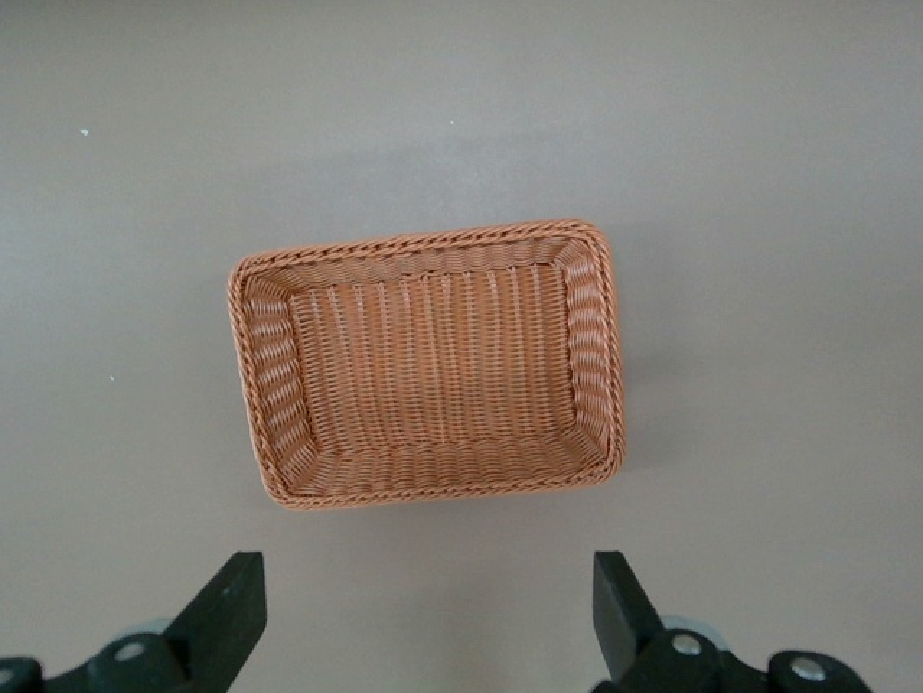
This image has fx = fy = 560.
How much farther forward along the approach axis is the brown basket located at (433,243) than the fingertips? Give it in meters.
I'd say 0.340 meters.
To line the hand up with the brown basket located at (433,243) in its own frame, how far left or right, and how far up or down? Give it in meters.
It's 0.019 meters to the left and 0.129 meters up.
